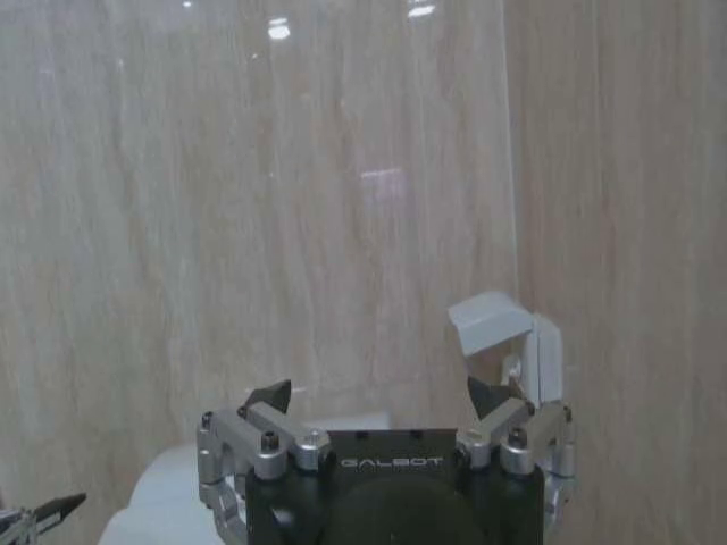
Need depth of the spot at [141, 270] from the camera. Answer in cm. Roughly 68.3 cm.
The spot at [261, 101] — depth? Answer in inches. Somewhere near 25.8 in.
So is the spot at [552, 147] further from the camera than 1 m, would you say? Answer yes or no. no
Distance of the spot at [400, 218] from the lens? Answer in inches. About 26.6 in from the camera.
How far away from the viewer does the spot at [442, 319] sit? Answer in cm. Looks like 69.7 cm.
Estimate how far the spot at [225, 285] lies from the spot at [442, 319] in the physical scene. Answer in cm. That's roughly 40.7 cm.
